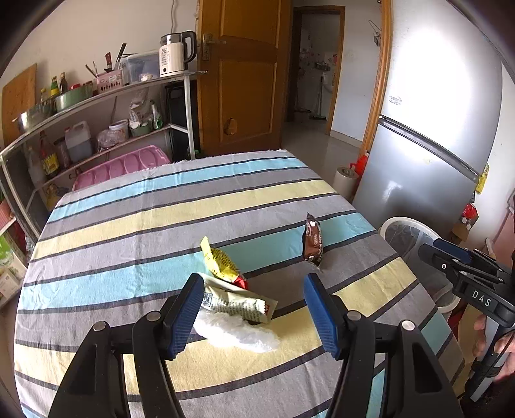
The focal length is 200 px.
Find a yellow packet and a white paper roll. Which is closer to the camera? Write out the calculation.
Yellow packet: at (219, 263), depth ≈ 18.1 cm
White paper roll: at (344, 182), depth ≈ 96.7 cm
Comparison: 18.1 < 96.7
Closer to the camera: yellow packet
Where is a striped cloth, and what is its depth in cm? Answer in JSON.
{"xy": [118, 246], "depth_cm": 22.1}
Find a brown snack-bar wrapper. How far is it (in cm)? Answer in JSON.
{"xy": [312, 237], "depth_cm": 23.4}
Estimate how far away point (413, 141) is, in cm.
50.4
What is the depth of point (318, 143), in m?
2.066
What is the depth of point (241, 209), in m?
0.287
